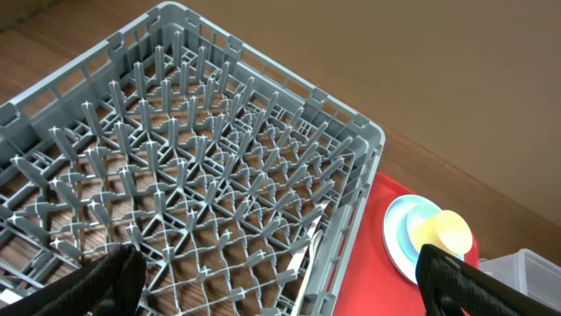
Prompt: Does the dishwasher rack at [220, 158] lie on the left-hand or right-hand side of the gripper?
Response: left

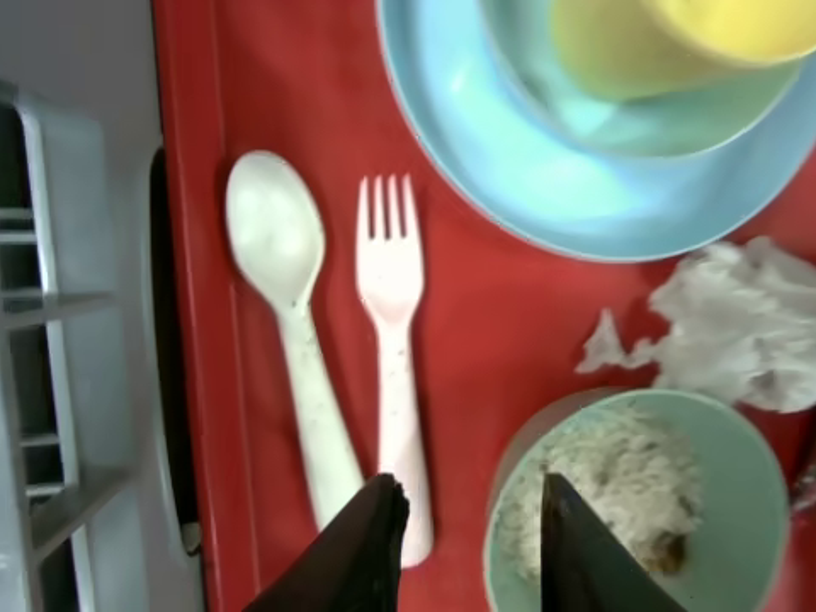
Prompt: Does the white fork at [391, 306] lie on the left-hand or right-hand side of the gripper?
Response: left

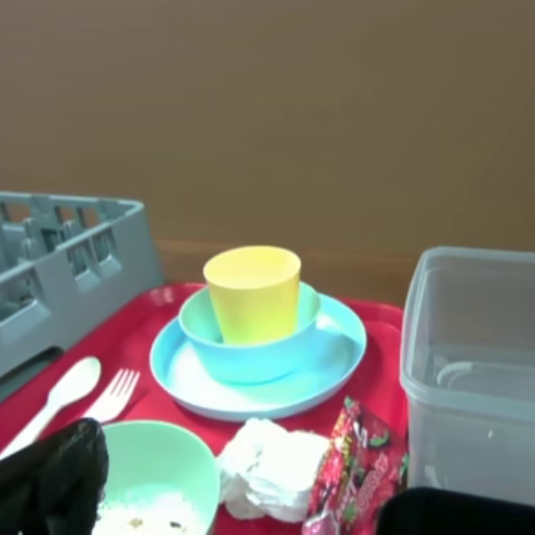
Prompt: Does the yellow cup lie on the left-hand or right-hand side of the gripper?
Response: left

